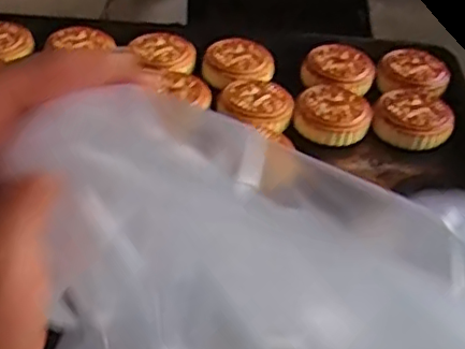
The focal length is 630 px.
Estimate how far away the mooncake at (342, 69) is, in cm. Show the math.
Edge pixels: (302, 62), (375, 74)
True span ~ 8.4 cm
Span in the image = sqrt((375 - 302)**2 + (74 - 62)**2) = 74 px
Distance = focal length * true span / span in the image = 630 * 8.4 / 74 = 71.5 cm
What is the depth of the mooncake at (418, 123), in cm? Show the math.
Edge pixels: (372, 121), (455, 121)
True span ~ 8.7 cm
Span in the image = 455 - 372 = 83 px
Distance = focal length * true span / span in the image = 630 * 8.7 / 83 = 66.0 cm
